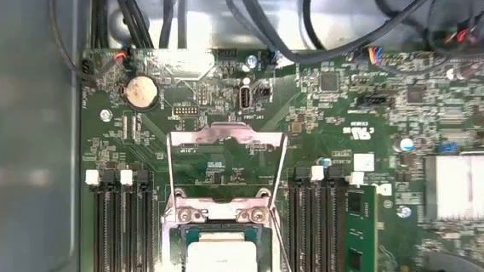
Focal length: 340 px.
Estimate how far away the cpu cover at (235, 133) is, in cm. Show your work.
Physical size ≈ 7.2 cm
Endpoints: (171, 133), (281, 134)
Size in pixels = √((281 - 171)² + (134 - 133)²) = 110 px
Depth = focal length · physical size / size in pixels = 340 · 7.2 / 110 = 22.3 cm
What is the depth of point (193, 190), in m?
0.218
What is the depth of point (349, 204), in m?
0.207
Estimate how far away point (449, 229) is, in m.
0.220
